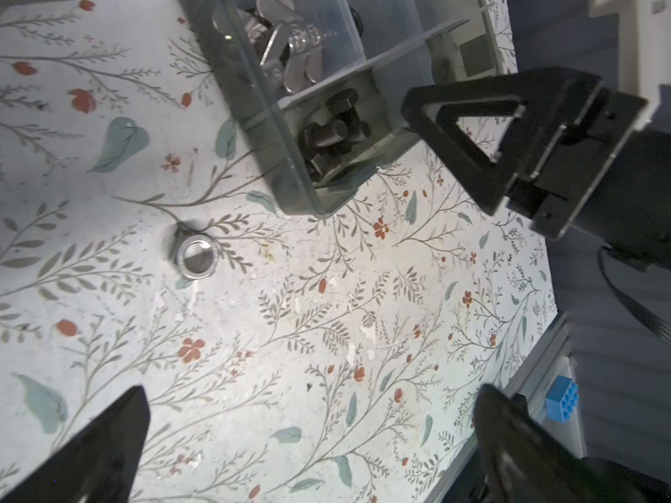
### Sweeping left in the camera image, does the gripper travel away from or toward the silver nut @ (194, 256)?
toward

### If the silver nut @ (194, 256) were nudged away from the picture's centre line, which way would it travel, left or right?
left

